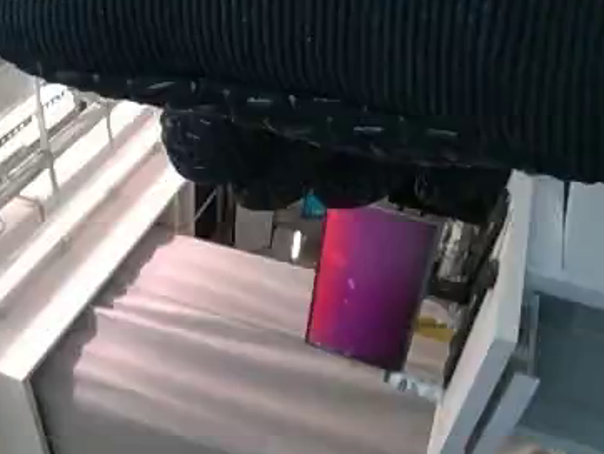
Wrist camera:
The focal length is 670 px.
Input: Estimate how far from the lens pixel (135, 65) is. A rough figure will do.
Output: 0.07 meters
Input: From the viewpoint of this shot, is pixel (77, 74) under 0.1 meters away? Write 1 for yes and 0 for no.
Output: 1
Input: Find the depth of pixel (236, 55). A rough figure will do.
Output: 0.07 meters
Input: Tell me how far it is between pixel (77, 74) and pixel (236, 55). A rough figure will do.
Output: 0.02 meters
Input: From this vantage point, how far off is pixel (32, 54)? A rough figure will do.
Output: 0.08 meters
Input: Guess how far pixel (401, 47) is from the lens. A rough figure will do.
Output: 0.06 meters
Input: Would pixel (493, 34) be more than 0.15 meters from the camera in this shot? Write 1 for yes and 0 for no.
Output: 0
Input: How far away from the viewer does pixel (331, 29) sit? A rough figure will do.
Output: 0.07 meters
